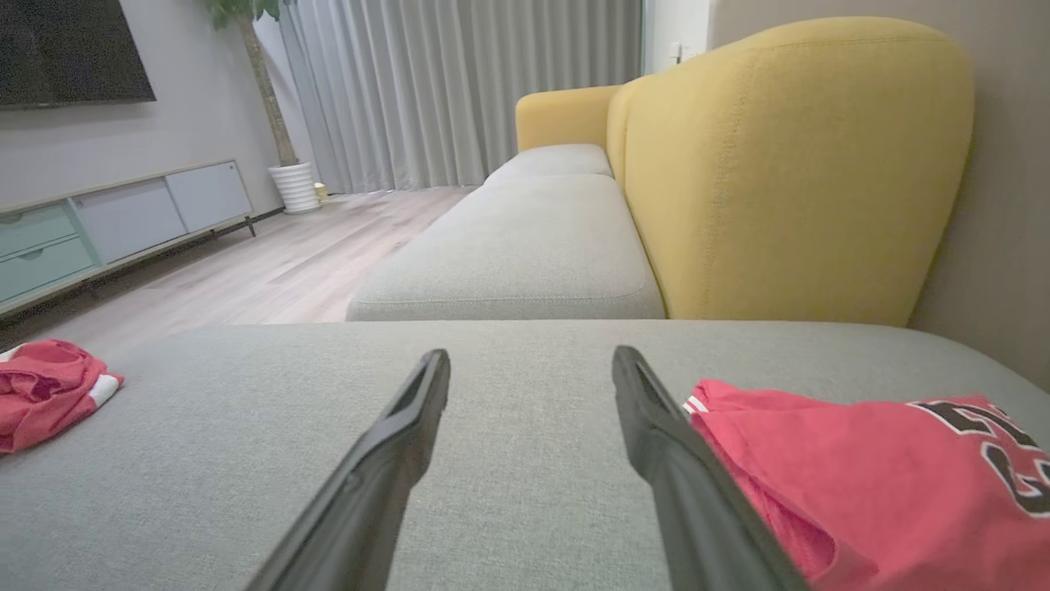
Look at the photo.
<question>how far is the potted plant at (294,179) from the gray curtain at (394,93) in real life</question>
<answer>about 46.2 inches</answer>
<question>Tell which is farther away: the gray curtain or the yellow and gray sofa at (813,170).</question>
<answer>the gray curtain</answer>
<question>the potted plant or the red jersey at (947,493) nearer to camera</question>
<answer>the red jersey</answer>
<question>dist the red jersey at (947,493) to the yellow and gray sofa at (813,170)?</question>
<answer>about 15.6 inches</answer>
